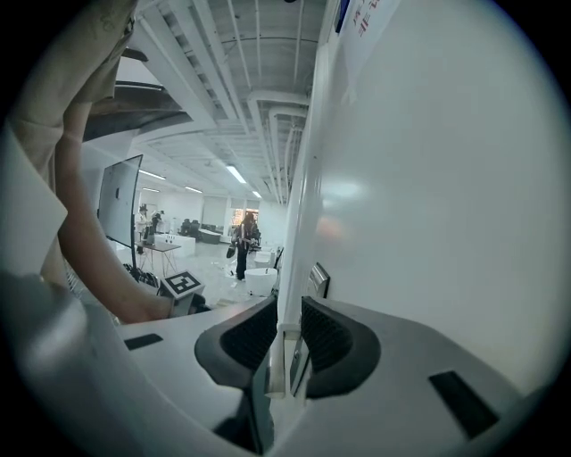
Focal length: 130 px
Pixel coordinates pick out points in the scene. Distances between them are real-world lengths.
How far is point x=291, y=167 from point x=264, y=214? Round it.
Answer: Just about 237cm.
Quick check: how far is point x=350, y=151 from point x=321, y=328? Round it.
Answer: Approximately 19cm.
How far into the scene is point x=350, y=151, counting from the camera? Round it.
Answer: Depth: 15cm.
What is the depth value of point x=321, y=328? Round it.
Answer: Point x=321, y=328 sits about 8cm away.
